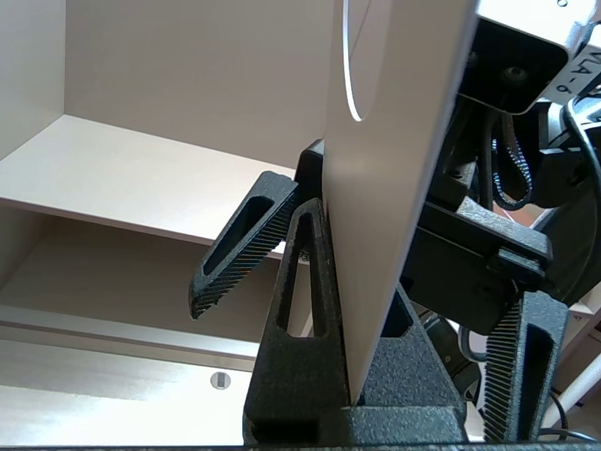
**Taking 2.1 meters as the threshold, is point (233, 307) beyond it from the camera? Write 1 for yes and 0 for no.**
0

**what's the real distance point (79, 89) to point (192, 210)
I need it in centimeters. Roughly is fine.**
48 centimeters

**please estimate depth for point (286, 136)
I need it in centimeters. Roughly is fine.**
111 centimeters

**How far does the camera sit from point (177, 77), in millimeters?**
1029 millimeters

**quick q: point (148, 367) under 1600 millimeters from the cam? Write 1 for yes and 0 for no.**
1

